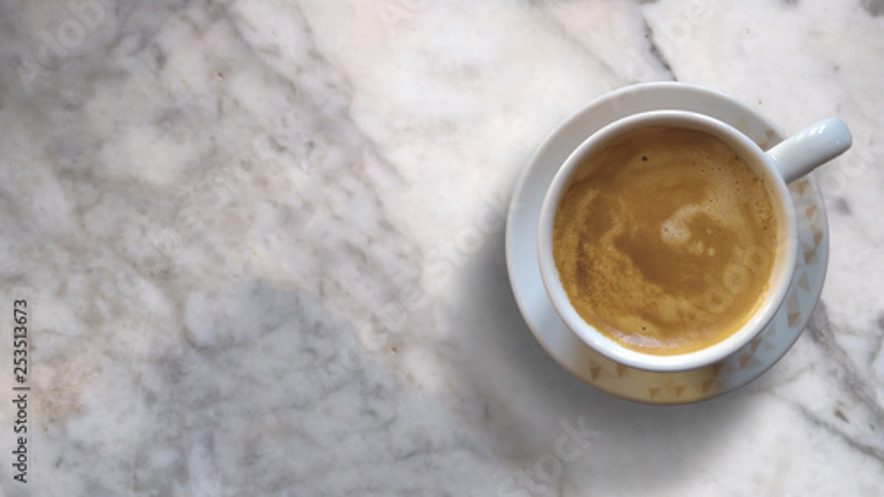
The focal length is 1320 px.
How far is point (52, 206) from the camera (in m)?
0.594
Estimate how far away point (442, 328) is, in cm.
58.9
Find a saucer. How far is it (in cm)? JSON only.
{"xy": [587, 356], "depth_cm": 55.2}
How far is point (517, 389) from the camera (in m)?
0.590
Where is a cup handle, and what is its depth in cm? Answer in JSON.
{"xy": [810, 147], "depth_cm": 50.7}
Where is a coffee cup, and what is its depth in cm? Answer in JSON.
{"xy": [676, 234], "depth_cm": 53.2}
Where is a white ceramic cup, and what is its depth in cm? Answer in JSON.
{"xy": [761, 163], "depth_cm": 51.3}
